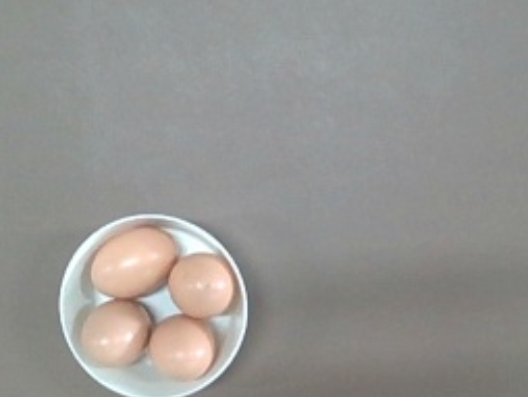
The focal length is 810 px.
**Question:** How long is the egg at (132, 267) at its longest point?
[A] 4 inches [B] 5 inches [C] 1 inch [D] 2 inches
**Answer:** D

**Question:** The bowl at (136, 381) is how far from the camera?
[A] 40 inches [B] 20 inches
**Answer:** B

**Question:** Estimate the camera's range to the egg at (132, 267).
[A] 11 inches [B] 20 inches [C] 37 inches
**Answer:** B

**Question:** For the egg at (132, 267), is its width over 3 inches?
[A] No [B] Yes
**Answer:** A

